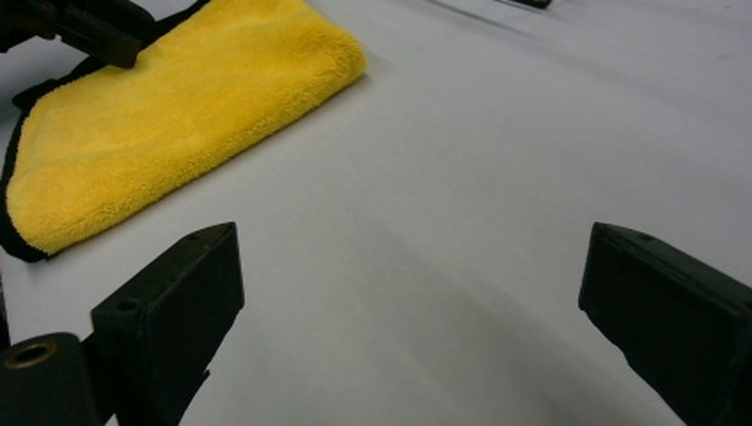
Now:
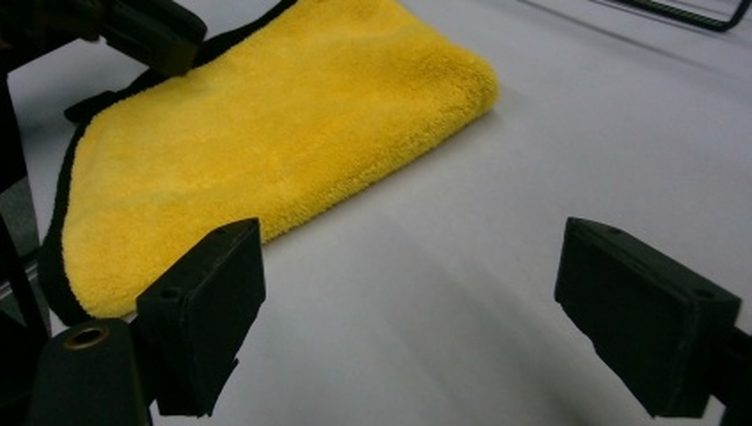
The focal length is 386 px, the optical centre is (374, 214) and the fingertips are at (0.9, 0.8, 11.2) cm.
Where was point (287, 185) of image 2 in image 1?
[195, 138]
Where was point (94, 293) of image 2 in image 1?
[33, 227]
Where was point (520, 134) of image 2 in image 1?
[389, 92]
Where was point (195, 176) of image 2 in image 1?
[123, 138]
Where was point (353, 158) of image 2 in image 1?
[247, 114]
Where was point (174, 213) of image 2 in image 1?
[102, 165]
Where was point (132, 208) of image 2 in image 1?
[66, 163]
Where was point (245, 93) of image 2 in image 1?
[169, 73]
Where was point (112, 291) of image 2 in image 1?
[48, 225]
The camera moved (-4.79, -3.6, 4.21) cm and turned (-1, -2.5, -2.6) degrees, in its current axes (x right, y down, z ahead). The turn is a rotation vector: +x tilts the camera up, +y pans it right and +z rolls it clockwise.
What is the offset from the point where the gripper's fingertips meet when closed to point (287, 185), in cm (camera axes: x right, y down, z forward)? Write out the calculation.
Match in image 1: (195, 138)
Lens distortion: small
Without the rotation = (195, 138) rotated by (1, 2.5, 2.6) degrees = (218, 125)
Disparity in x = 218 - 287 = -69 px
Pixels from centre = 218 - 374 = -156 px
Depth = (focal length * move right - pixels from centre * move ahead) / disparity = (386 * (-4.79) - (-156) * 4.21) / (-69) = (-1848.94 - (-656.76)) / (-69) = -1192.18 / (-69) = 17.3 cm
Right of the camera = (x - centre x) * depth / focal length = (287 - 374) * 17.3 / 386 = -3.9 cm
Down from the camera = (y - centre y) * depth / focal length = (185 - 214) * 17.3 / 386 = -1.3 cm
Offset = (right, down, depth) - fingertips = (-3.9, -1.3, 17.3) - (0.9, 0.8, 11.2) = (-4.8, -2.1, 6.1) cm
Between the fingers? no
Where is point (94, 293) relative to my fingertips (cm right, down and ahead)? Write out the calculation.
Match in image 1: (33, 227)
Lens distortion: small
Without the rotation = (33, 227) rotated by (1, 2.5, 2.6) degrees = (62, 205)
Disparity in y = 205 - 293 = -88 px
Pixels from centre = 205 - 214 = -9 px
Depth = (focal length * move down - pixels from centre * move ahead) / disparity = (386 * (-3.6) - (-9) * 4.21) / (-88) = (-1389.6 - (-37.89)) / (-88) = -1351.71 / (-88) = 15.4 cm
Right of the camera = (x - centre x) * depth / focal length = (94 - 374) * 15.4 / 386 = -11.2 cm
Down from the camera = (y - centre y) * depth / focal length = (293 - 214) * 15.4 / 386 = 3.2 cm
Offset = (right, down, depth) - fingertips = (-11.2, 3.2, 15.4) - (0.9, 0.8, 11.2) = (-12.1, 2.4, 4.2) cm
Between the fingers? no
